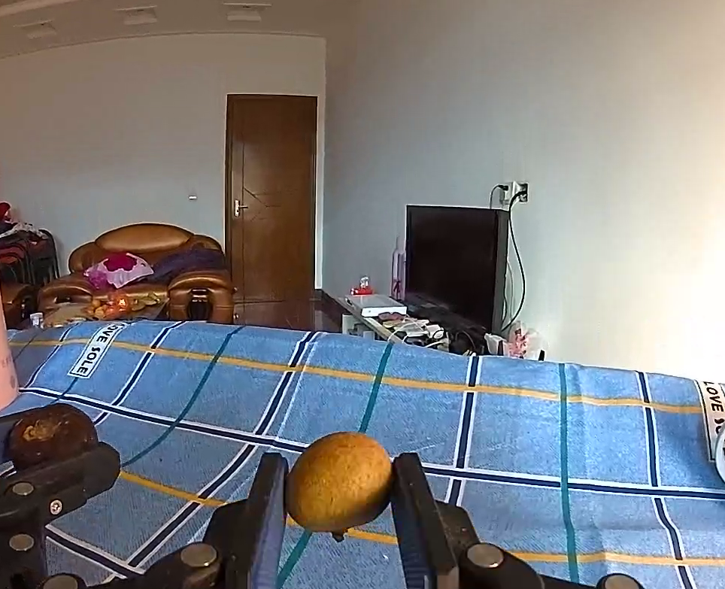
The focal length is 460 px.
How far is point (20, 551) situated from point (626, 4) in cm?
162.4

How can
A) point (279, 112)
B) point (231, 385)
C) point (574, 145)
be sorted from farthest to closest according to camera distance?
point (279, 112) → point (574, 145) → point (231, 385)

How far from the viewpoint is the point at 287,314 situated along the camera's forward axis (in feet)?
13.20

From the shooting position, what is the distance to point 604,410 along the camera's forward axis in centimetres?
32.8

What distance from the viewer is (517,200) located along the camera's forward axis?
1685mm

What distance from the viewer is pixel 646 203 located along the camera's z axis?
1110 mm

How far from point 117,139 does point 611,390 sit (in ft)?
14.63

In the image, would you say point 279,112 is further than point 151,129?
Yes

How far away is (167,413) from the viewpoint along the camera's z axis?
0.37 m

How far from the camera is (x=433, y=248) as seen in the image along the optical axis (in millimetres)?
1981

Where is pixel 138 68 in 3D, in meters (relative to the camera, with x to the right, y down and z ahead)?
(-2.070, -2.225, 3.669)

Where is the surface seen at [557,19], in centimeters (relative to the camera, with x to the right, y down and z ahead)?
(70.1, -100.0, 133.5)

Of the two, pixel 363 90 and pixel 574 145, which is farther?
pixel 363 90

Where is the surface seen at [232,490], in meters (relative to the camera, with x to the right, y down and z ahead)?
(-0.087, 0.129, 0.280)

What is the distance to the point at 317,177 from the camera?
4.48 metres

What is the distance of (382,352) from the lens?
15.92 inches

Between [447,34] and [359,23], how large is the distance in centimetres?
155.2

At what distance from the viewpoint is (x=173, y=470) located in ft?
0.97

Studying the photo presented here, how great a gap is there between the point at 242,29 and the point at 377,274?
2827 mm

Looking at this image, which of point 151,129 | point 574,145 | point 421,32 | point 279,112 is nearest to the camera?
point 574,145

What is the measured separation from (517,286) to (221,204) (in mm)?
3242

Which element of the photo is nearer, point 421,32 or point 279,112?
point 421,32

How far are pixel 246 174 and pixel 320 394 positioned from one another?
4.20 meters
